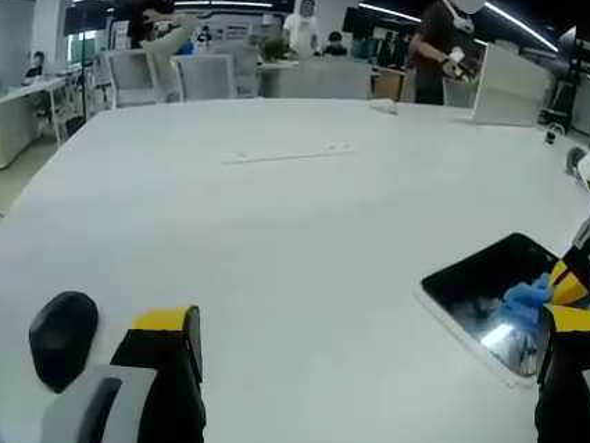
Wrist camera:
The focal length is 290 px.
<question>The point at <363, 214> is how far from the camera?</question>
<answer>42.7 centimetres</answer>
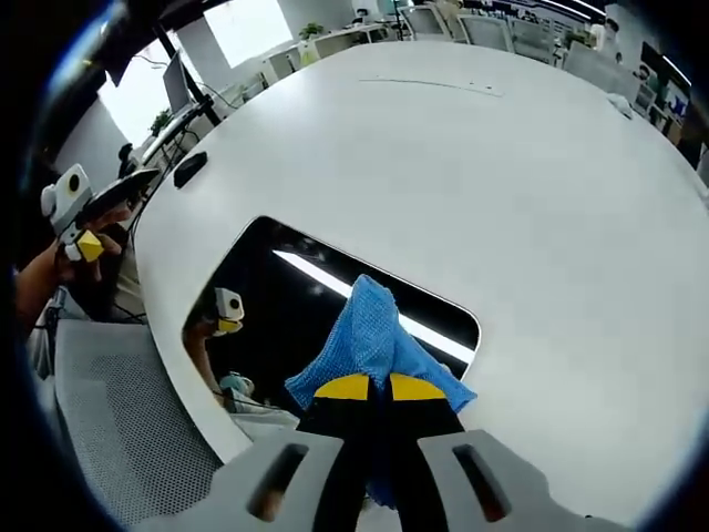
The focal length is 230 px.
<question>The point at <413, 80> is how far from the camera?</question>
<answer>33.4 centimetres</answer>
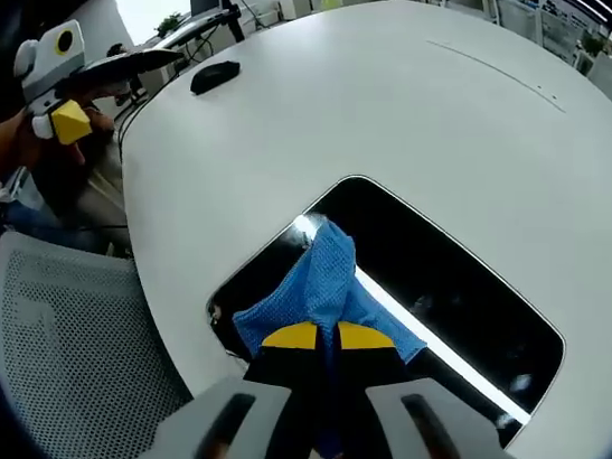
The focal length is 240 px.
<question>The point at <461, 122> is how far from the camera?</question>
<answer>18.8 centimetres</answer>
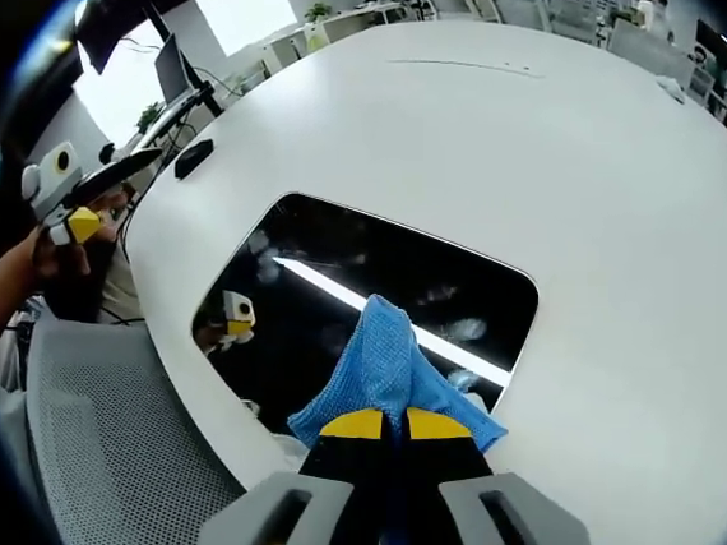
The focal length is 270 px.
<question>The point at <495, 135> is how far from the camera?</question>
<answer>21.0 centimetres</answer>
